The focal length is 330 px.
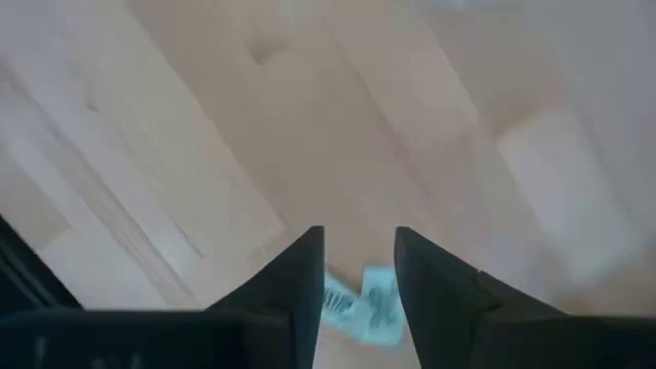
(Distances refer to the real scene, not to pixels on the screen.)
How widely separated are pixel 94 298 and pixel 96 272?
0.080 feet

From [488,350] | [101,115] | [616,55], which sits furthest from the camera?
[101,115]

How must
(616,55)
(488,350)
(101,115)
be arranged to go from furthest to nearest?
(101,115), (616,55), (488,350)

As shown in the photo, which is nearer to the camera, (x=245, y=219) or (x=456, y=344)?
(x=456, y=344)

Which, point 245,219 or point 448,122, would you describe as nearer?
point 448,122

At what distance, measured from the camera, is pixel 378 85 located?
0.638ft

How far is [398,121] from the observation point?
19.9 cm

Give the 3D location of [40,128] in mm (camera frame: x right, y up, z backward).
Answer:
(-200, 39, -229)

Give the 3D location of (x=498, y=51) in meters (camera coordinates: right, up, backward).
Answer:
(0.094, 0.073, -0.182)

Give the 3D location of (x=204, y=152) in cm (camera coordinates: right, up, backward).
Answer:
(-8.1, 2.2, -21.9)

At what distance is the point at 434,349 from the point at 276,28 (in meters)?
0.18

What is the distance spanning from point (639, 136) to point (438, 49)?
12.3 cm

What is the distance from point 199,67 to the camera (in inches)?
8.06

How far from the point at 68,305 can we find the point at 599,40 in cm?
40.8

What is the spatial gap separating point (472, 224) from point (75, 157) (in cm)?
27.3

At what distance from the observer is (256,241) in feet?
0.76

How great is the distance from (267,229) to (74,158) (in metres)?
0.15

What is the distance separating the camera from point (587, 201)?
0.646ft

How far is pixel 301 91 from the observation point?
20.1cm

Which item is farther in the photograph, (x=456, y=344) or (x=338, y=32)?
(x=338, y=32)

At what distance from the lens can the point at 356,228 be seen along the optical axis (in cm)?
22.0

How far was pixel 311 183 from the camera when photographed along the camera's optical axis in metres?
0.22

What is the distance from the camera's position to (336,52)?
0.19 metres
